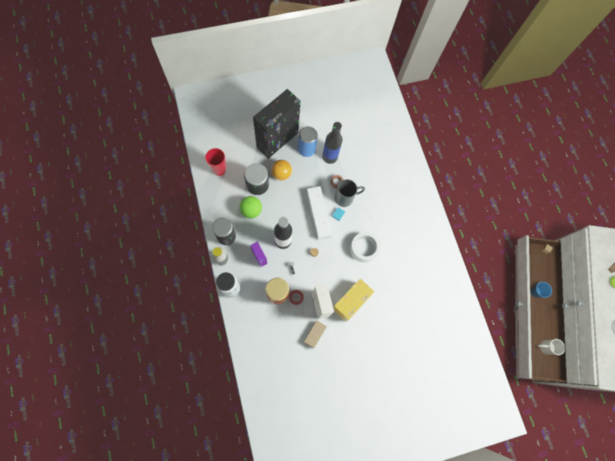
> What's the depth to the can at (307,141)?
approximately 155 centimeters
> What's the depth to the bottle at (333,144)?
approximately 152 centimeters
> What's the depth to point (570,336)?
approximately 210 centimeters
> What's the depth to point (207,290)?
approximately 243 centimeters
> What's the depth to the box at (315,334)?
approximately 145 centimeters
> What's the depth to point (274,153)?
approximately 166 centimeters
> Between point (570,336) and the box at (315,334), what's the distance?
approximately 139 centimeters
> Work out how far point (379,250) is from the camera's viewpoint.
approximately 153 centimeters
